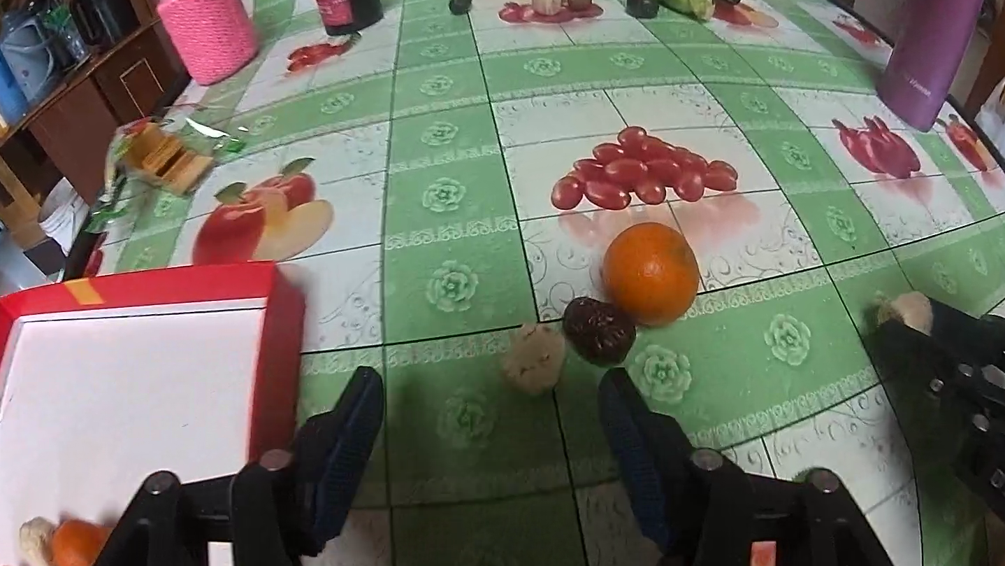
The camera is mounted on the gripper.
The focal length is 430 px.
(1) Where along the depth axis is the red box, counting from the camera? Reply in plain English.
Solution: Roughly 13.8 cm from the viewpoint.
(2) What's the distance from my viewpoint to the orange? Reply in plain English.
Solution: That's 12.8 cm.
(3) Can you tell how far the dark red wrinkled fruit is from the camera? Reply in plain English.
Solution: 13.3 cm from the camera.
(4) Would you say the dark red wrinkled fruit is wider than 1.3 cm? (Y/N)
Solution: Y
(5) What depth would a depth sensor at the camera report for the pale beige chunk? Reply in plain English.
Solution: Roughly 13.2 cm from the viewpoint.
